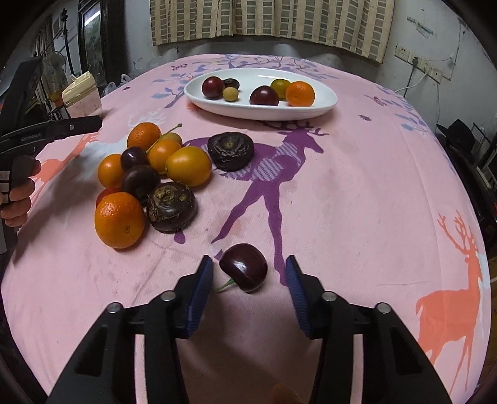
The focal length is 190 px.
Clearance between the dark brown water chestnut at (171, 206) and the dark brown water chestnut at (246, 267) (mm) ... 42
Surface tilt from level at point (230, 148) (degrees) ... 14
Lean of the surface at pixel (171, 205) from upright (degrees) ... 78
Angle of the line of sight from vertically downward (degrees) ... 38
